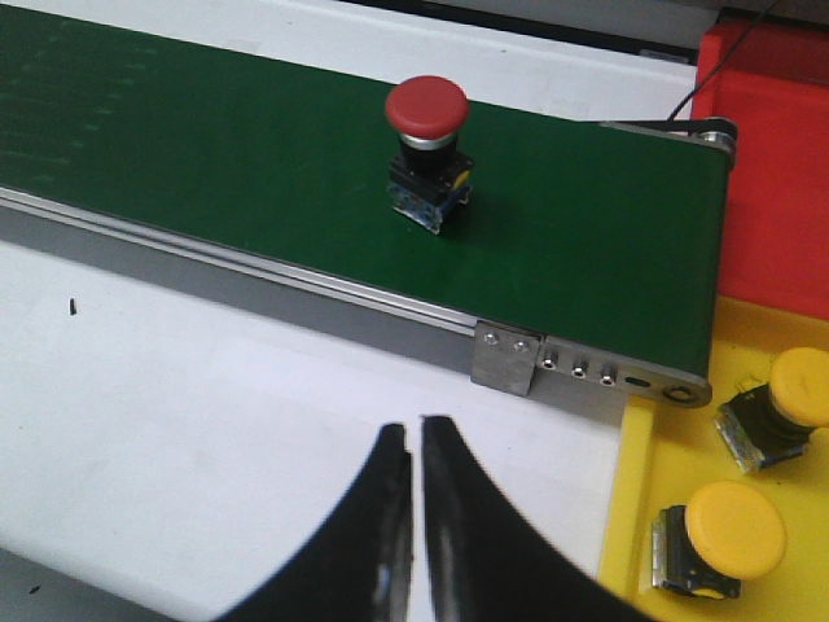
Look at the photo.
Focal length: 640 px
Looking down the gripper's axis, the fingertips are behind the yellow tray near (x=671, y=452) by 198 mm.
In the gripper's forward direction, the gap from the tips to the yellow button near (x=735, y=525) measures 109 mm.
Measured in the wrist cam image, the red button near (x=428, y=106)'s vertical distance from the end effector's aim line is 49 mm up.
